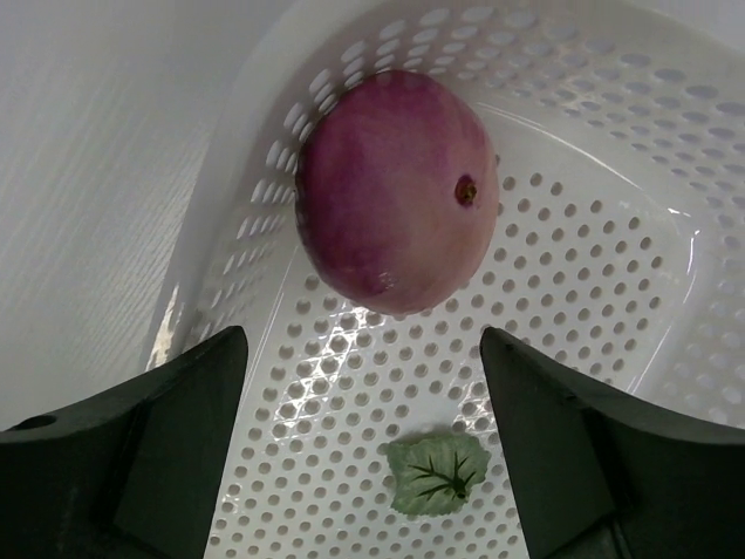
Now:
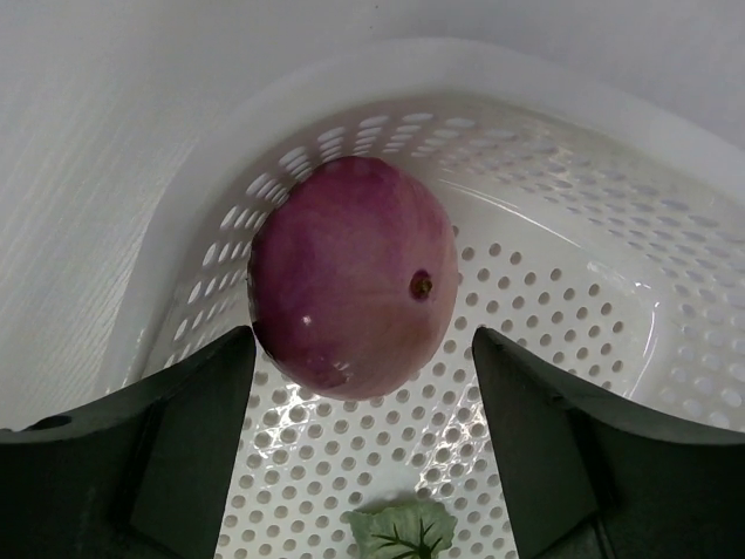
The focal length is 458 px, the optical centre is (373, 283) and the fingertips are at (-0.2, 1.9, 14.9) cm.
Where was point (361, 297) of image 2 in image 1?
[408, 198]
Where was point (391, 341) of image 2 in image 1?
[438, 245]
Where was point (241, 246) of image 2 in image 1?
[289, 159]
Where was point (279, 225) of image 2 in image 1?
[328, 130]
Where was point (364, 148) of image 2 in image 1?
[414, 63]
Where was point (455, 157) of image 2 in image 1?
[500, 77]
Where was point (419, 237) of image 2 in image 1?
[464, 142]
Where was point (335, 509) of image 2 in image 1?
[372, 440]
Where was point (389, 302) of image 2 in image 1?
[435, 205]
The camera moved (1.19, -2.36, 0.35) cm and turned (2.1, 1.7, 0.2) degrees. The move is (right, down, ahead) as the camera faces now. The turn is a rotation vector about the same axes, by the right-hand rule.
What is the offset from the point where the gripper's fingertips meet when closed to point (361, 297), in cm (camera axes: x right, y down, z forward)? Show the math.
In image 1: (408, 198)
Lens distortion: small
Corrected for the turn = (408, 198) rotated by (-2.1, -1.7, -0.2) degrees = (394, 215)
Parallax in y = 215 - 297 = -82 px
Pixels from centre = 215 - 283 = -68 px
Depth = (focal length × move down - pixels from centre × move ahead) / parallax = (458 × (-2.36) - (-68) × 0.35) / (-82) = (-1080.88 - (-23.8)) / (-82) = -1057.08 / (-82) = 12.9 cm
Right of the camera = (x - centre x) × depth / focal length = (361 - 373) × 12.9 / 458 = -0.3 cm
Down from the camera = (y - centre y) × depth / focal length = (297 - 283) × 12.9 / 458 = 0.4 cm
From the fingertips = (right, down, depth) - fingertips = (-0.3, 0.4, 12.9) - (-0.2, 1.9, 14.9) = (-0.1, -1.5, -2.0) cm
Is that point where the fingertips would close? no
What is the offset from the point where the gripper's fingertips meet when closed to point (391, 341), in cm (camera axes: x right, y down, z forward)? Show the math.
In image 1: (438, 245)
Lens distortion: small
Corrected for the turn = (438, 245) rotated by (-2.1, -1.7, -0.2) degrees = (424, 262)
Parallax in y = 262 - 341 = -79 px
Pixels from centre = 262 - 283 = -21 px
Depth = (focal length × move down - pixels from centre × move ahead) / parallax = (458 × (-2.36) - (-21) × 0.35) / (-79) = (-1080.88 - (-7.35)) / (-79) = -1073.53 / (-79) = 13.6 cm
Right of the camera = (x - centre x) × depth / focal length = (391 - 373) × 13.6 / 458 = 0.5 cm
Down from the camera = (y - centre y) × depth / focal length = (341 - 283) × 13.6 / 458 = 1.7 cm
From the fingertips = (right, down, depth) - fingertips = (0.5, 1.7, 13.6) - (-0.2, 1.9, 14.9) = (0.7, -0.2, -1.3) cm
Is that point where the fingertips would close? maybe
